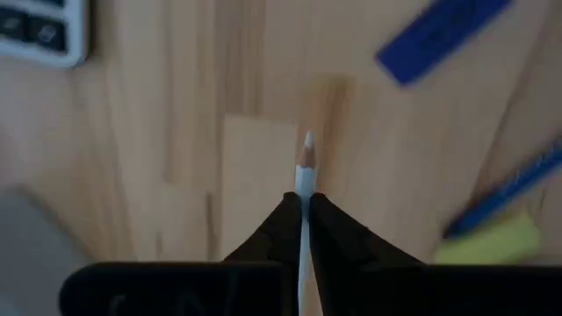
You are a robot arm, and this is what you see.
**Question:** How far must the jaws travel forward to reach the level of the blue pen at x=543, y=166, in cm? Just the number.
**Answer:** 2.5

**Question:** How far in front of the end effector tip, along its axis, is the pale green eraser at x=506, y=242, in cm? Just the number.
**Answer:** 2.7

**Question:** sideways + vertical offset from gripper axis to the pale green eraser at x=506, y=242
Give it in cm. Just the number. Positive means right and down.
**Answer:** +10.6, +3.5

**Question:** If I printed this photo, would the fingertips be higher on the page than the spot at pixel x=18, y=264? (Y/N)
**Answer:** Y

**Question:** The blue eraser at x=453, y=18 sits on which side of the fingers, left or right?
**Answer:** right

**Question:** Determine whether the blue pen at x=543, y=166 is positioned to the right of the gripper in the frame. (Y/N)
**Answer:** Y

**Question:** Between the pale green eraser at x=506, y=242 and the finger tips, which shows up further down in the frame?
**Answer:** the pale green eraser at x=506, y=242

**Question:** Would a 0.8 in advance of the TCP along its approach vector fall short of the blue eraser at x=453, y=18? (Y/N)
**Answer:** Y

